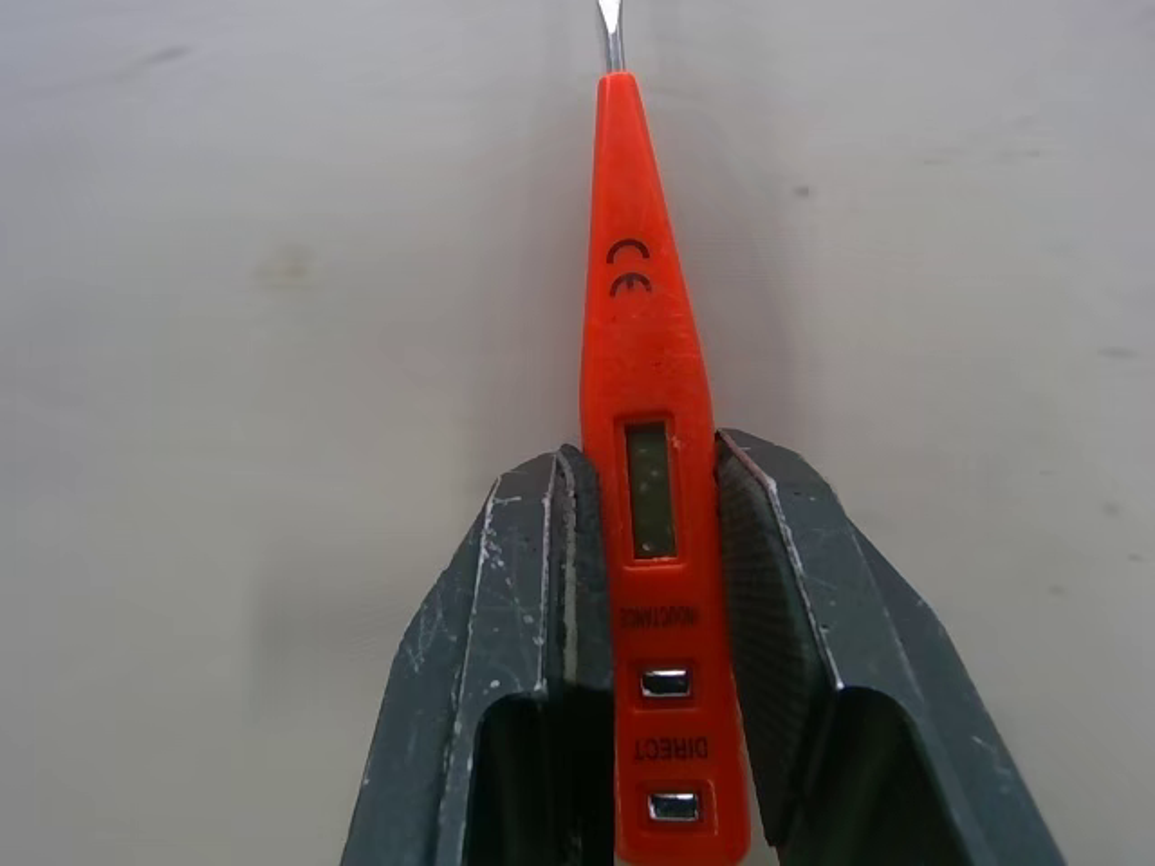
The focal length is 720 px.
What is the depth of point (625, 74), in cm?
9.9
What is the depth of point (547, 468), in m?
0.086
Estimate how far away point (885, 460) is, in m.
0.102
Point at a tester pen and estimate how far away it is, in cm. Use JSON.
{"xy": [645, 453], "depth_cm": 9.1}
